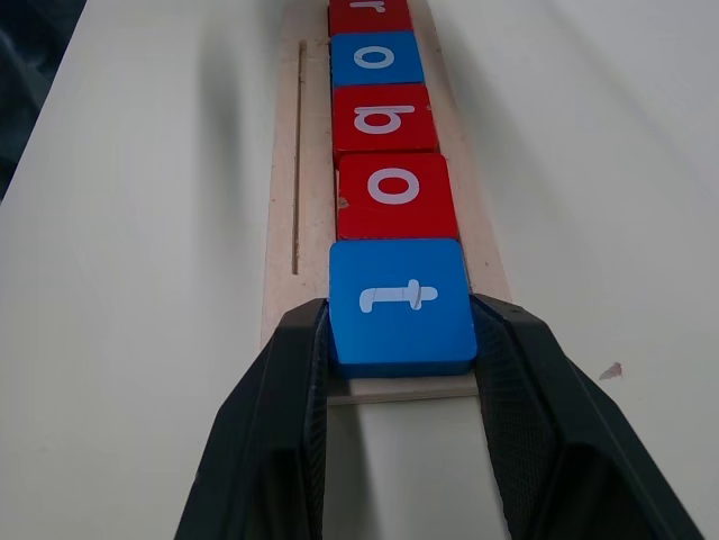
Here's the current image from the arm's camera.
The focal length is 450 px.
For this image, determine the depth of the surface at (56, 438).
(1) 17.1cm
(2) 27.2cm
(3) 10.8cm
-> (3)
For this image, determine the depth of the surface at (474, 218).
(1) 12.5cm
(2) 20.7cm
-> (1)
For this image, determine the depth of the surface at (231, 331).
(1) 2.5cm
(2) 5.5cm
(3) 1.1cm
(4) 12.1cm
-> (4)
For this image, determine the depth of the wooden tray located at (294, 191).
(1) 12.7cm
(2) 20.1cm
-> (1)
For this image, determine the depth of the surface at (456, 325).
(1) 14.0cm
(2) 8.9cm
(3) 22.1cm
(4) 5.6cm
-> (2)
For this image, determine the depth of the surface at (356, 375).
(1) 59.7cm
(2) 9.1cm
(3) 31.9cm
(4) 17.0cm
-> (2)
